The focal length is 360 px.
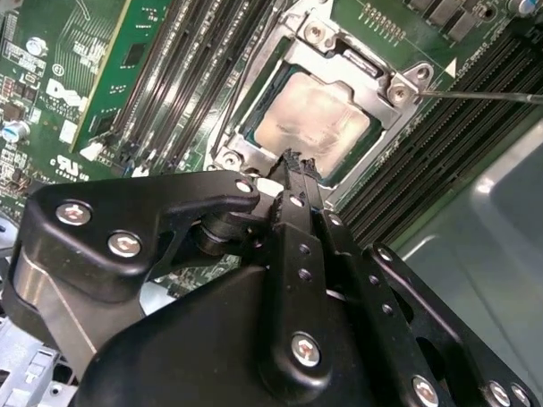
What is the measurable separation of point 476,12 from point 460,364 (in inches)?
5.32

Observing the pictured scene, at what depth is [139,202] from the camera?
0.270ft

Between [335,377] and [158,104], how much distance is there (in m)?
0.14

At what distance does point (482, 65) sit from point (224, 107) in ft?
0.38

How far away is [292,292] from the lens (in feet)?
0.24

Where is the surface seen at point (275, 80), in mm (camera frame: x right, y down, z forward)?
(2, -54, 156)

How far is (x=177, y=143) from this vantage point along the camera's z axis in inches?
6.84

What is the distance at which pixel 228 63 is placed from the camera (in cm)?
15.3

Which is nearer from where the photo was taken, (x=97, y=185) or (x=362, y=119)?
(x=97, y=185)

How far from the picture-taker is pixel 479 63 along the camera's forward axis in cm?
15.3

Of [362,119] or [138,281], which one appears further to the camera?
[362,119]

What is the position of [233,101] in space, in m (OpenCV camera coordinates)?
(-0.018, -0.047, 0.163)

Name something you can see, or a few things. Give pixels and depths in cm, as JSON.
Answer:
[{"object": "cpu cover", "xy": [342, 52], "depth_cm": 14.9}, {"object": "thin metal rod", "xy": [485, 96], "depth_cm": 15.9}, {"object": "green module", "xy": [131, 57], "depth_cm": 13.6}]

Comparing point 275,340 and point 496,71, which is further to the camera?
point 496,71

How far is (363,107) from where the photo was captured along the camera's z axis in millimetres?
158

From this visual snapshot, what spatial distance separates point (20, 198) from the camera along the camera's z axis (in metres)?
0.20

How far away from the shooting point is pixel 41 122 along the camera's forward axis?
17.1 cm

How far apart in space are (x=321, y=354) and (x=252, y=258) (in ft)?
0.16
